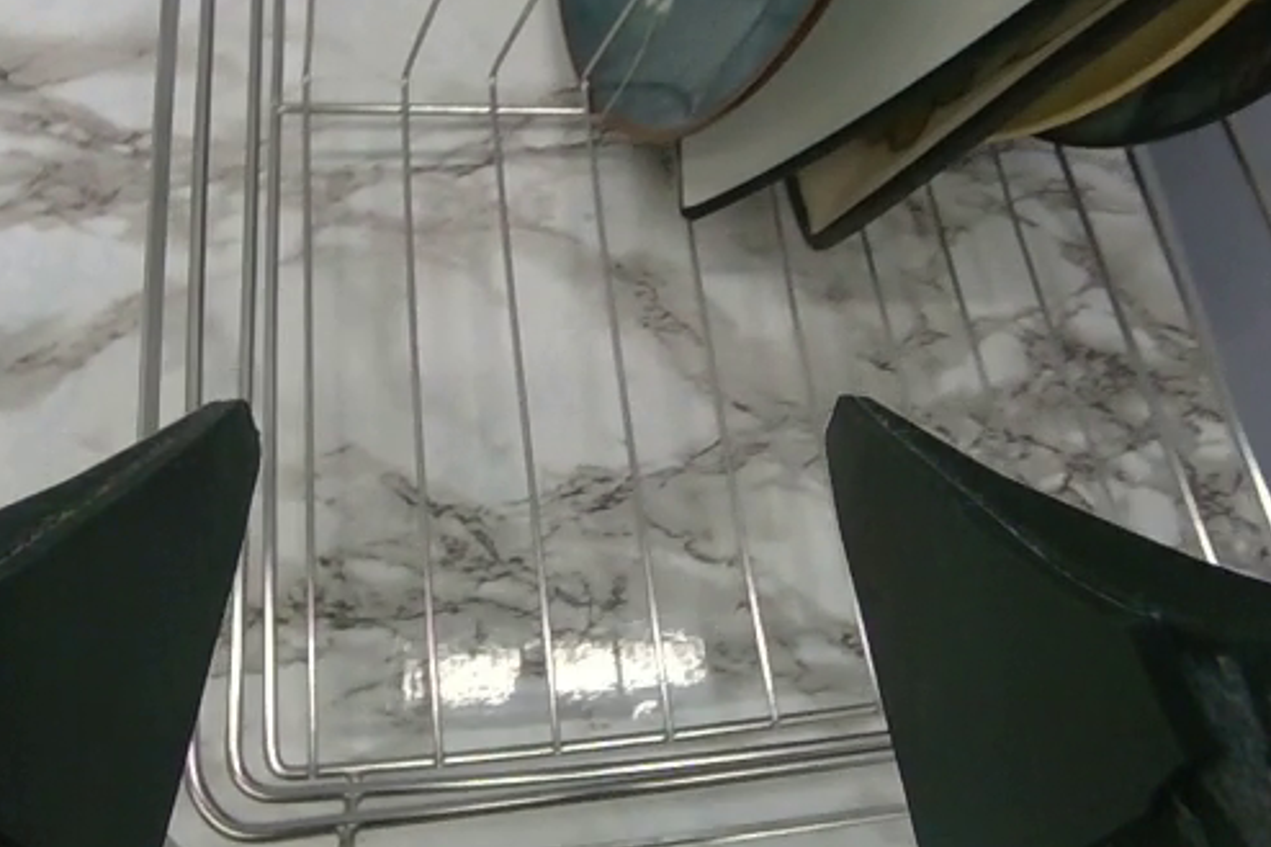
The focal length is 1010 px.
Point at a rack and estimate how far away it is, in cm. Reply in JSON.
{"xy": [539, 629], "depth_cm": 28.9}
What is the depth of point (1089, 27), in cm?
23.2
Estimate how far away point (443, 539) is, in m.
0.296
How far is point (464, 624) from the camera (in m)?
0.286
